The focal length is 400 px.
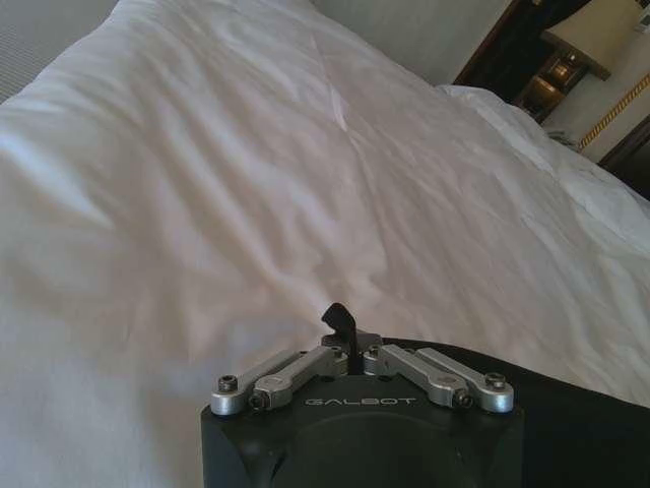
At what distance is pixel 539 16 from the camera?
305.3cm

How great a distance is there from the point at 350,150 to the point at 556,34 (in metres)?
2.262

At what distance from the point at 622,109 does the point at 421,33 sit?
1680 mm

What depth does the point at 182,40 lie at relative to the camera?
1.598 ft

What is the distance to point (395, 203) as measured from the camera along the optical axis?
41.4cm

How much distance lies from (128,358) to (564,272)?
621mm

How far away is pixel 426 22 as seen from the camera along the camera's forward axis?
3.138 metres

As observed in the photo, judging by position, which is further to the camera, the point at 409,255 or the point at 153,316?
the point at 409,255

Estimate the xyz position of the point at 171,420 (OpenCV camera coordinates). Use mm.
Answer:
(-63, 68, 159)

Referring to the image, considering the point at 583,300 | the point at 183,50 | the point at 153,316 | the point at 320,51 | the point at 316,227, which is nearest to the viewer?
the point at 153,316

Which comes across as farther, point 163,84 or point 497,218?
point 497,218

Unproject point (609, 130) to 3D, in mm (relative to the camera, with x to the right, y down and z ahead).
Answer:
(1500, -633, 2113)

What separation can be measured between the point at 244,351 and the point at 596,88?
2.752 m

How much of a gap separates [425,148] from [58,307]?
0.607m

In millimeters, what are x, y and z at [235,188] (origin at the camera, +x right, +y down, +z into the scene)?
(-72, -48, 313)

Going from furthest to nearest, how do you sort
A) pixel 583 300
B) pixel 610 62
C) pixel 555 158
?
1. pixel 610 62
2. pixel 555 158
3. pixel 583 300

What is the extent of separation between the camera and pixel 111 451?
141 mm

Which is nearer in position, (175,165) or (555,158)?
(175,165)

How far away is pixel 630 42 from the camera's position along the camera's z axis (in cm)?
216.3

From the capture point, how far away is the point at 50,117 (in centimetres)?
26.5

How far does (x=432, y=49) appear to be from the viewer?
3281 mm

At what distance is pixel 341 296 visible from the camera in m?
0.274

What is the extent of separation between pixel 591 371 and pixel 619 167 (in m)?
2.028
